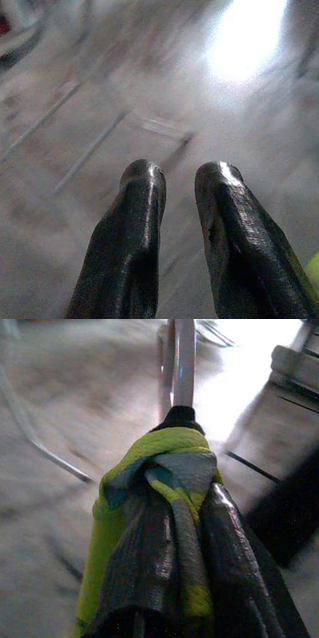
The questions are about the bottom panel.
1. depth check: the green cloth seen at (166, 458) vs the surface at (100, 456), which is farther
The surface at (100, 456).
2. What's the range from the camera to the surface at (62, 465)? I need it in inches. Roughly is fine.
Roughly 38 inches.
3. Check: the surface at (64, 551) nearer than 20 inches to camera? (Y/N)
N.
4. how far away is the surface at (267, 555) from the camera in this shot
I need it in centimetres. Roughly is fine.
Roughly 6 centimetres.
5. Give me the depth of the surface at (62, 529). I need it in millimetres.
Roughly 833 millimetres.
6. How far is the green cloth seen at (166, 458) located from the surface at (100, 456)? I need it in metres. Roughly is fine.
Roughly 0.97 metres.
